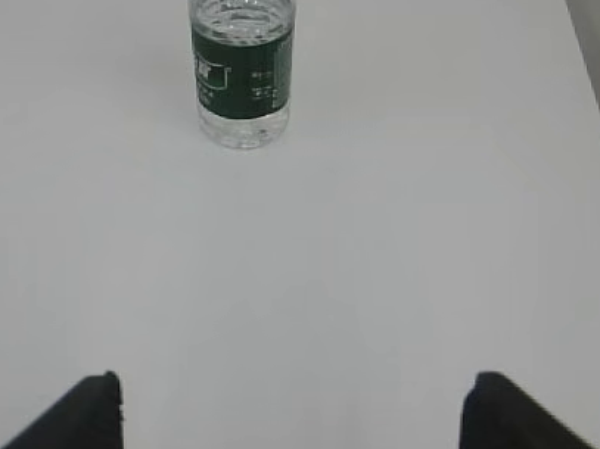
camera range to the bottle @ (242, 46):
0.401 metres
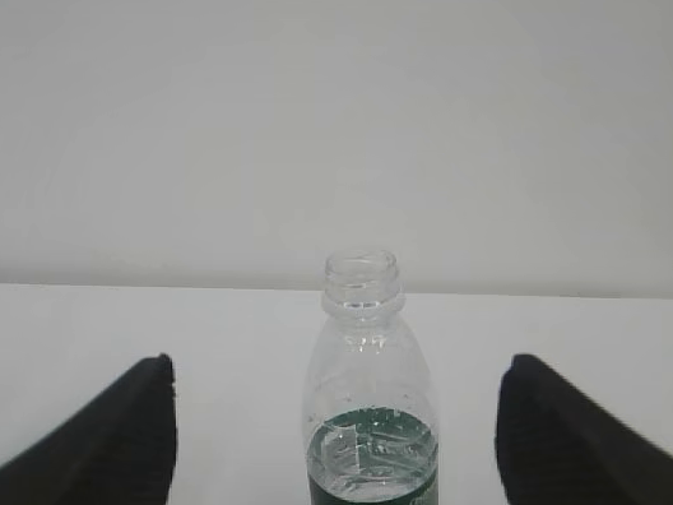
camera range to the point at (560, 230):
0.536 metres
